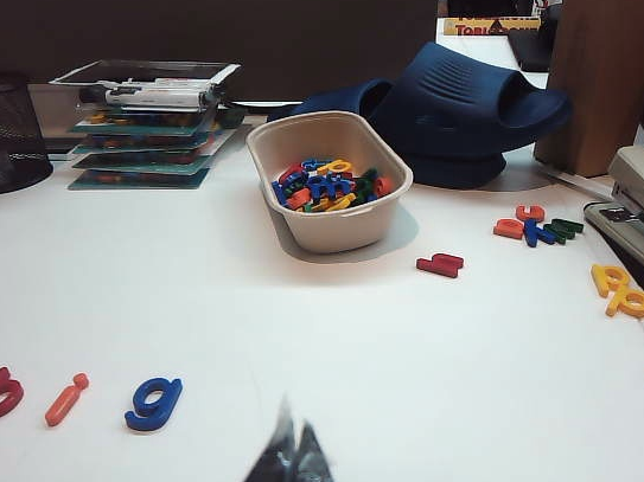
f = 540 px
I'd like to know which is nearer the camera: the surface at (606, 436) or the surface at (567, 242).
the surface at (606, 436)

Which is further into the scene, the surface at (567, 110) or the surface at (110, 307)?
the surface at (567, 110)

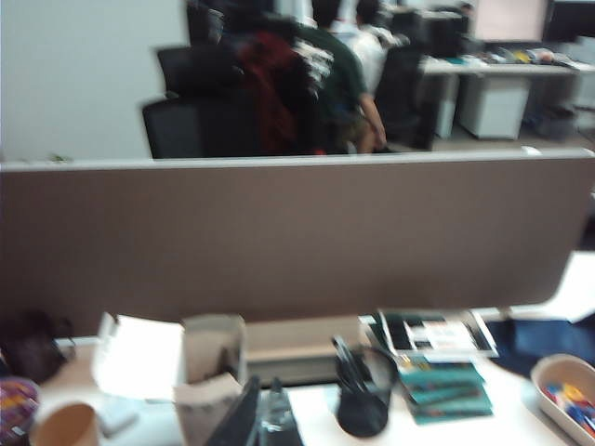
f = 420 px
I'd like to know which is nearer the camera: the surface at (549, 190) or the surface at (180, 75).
the surface at (549, 190)

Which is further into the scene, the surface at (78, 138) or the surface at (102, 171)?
the surface at (78, 138)

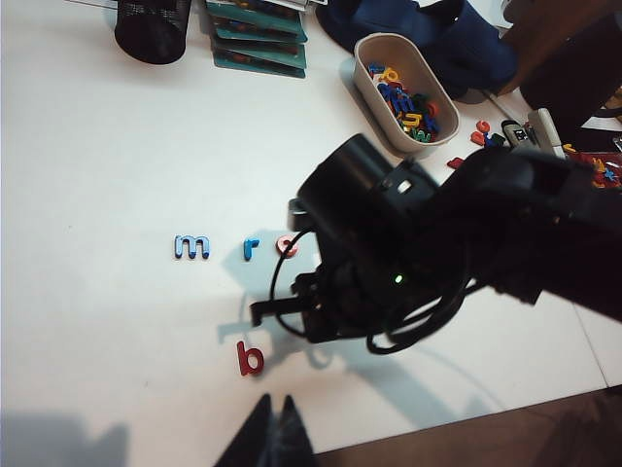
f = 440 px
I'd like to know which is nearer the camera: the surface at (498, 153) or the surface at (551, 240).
the surface at (551, 240)

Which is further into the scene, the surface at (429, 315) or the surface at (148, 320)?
the surface at (148, 320)

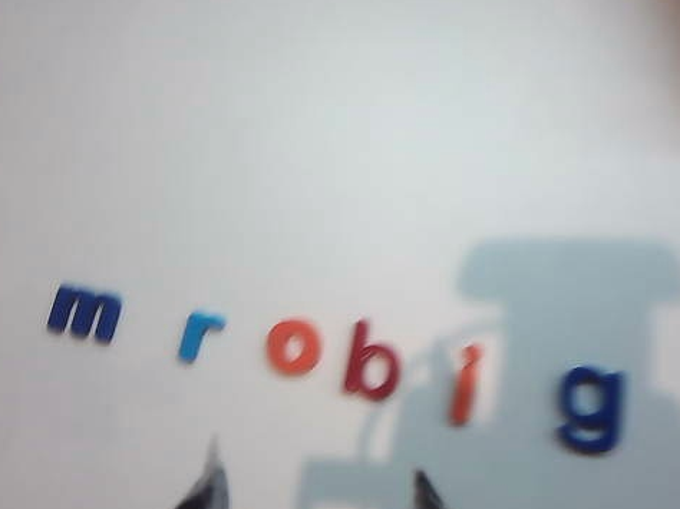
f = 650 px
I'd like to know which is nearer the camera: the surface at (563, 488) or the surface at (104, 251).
the surface at (563, 488)

